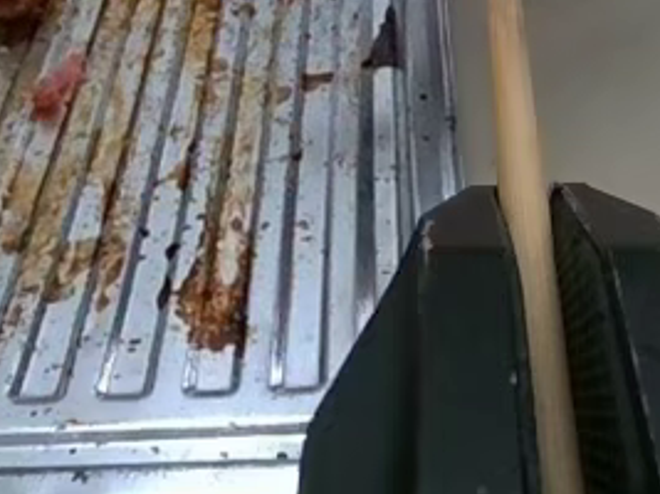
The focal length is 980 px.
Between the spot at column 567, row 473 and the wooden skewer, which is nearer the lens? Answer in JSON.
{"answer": "spot at column 567, row 473"}

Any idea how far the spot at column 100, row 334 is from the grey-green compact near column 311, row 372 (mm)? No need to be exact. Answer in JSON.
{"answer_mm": null}

